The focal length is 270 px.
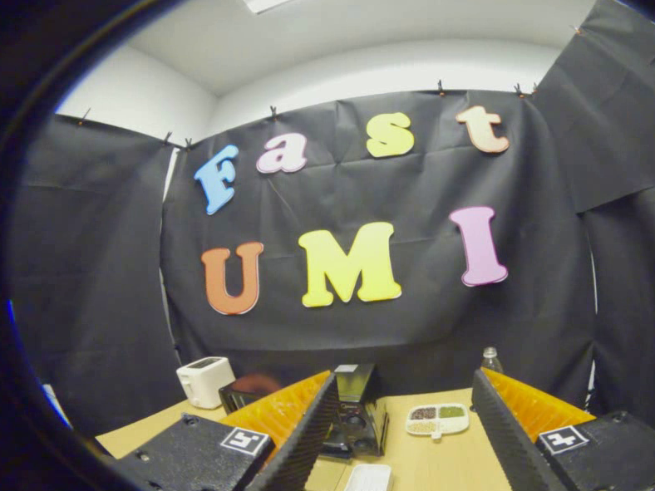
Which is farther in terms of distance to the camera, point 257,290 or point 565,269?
point 257,290

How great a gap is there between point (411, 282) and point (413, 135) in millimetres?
698

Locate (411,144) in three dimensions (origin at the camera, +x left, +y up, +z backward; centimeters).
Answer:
(-31.9, 48.0, -100.3)

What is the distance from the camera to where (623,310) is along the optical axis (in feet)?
1.372

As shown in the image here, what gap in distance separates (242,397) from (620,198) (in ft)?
4.012

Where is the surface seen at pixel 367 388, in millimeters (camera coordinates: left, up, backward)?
(-65, -326, -470)

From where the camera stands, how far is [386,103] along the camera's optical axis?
1100 mm

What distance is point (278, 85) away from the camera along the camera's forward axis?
4.965ft

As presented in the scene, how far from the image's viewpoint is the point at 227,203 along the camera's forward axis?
45.94 inches

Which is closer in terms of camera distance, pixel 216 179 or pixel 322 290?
pixel 322 290

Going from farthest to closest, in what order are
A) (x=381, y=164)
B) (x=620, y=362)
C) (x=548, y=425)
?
(x=381, y=164) → (x=620, y=362) → (x=548, y=425)

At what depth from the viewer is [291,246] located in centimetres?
103.6

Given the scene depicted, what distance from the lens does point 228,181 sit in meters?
1.179

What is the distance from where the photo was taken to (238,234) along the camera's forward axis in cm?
110.9

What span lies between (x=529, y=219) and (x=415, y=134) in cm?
61.5

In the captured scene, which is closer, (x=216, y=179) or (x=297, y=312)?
(x=297, y=312)

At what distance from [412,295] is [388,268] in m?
0.134

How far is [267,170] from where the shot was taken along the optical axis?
113.5cm

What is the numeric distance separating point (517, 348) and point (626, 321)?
421 mm

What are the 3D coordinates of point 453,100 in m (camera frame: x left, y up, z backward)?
(-0.523, 0.802, -1.000)

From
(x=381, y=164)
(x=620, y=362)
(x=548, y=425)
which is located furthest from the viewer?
(x=381, y=164)

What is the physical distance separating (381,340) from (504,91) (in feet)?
4.765

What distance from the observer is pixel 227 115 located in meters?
1.565
